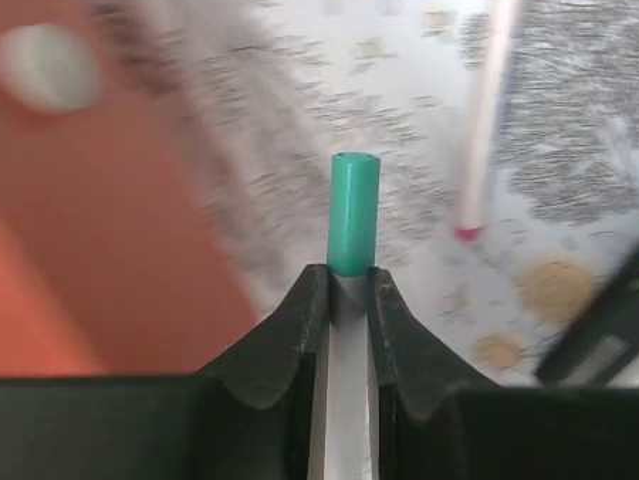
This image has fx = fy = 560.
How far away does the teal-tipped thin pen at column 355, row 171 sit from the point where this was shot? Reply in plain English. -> In camera coordinates, the teal-tipped thin pen at column 355, row 171 has a depth of 13 centimetres.
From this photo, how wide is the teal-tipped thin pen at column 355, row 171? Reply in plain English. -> The teal-tipped thin pen at column 355, row 171 is approximately 1 centimetre in width.
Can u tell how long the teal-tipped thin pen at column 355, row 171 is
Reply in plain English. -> The longest measurement of the teal-tipped thin pen at column 355, row 171 is around 3 centimetres.
